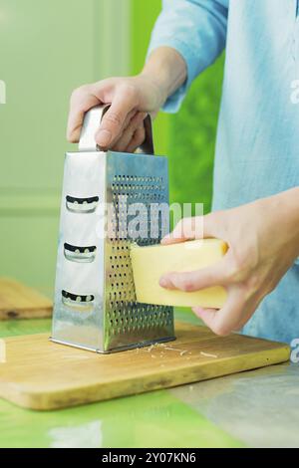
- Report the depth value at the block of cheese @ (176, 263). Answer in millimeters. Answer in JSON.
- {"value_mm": 927}
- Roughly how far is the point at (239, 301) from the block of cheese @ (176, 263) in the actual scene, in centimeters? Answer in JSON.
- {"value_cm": 8.0}
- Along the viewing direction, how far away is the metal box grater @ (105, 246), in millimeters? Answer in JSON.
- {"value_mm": 954}
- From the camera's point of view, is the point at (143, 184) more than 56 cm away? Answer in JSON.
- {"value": true}
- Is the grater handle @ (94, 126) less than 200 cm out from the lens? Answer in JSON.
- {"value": true}
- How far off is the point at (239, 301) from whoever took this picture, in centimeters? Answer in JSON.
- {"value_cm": 87.5}
